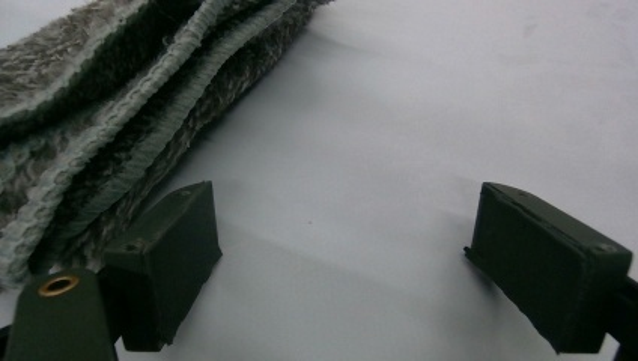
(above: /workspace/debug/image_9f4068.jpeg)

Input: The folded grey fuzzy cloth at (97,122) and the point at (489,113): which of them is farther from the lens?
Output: the point at (489,113)
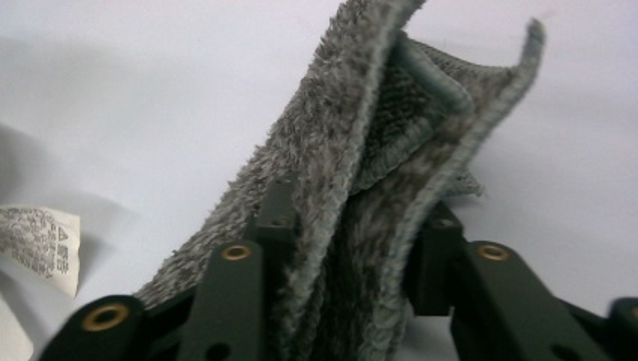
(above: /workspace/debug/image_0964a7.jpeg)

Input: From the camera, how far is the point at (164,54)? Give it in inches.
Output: 7.4 inches
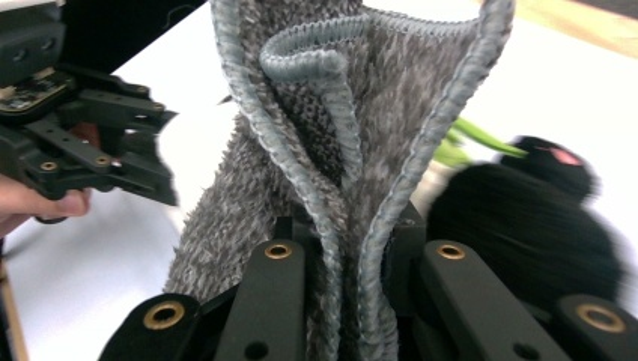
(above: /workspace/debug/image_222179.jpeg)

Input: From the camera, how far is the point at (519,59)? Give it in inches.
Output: 10.8 inches
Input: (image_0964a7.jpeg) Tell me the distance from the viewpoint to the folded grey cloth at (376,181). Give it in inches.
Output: 3.4 inches
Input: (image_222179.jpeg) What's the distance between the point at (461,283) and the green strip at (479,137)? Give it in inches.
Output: 8.6 inches
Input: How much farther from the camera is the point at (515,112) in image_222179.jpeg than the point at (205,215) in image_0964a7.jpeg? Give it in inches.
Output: 4.7 inches
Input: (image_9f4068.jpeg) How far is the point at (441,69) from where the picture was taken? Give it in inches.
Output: 5.4 inches
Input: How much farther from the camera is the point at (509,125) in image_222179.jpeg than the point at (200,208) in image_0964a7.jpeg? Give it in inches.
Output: 4.4 inches
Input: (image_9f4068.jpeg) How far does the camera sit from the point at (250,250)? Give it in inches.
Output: 4.0 inches
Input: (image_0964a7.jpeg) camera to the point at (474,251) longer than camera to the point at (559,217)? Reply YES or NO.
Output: NO
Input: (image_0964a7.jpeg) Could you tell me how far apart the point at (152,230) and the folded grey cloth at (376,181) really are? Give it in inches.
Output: 4.0 inches
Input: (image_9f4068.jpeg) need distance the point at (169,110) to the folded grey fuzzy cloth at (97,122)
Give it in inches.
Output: 0.7 inches
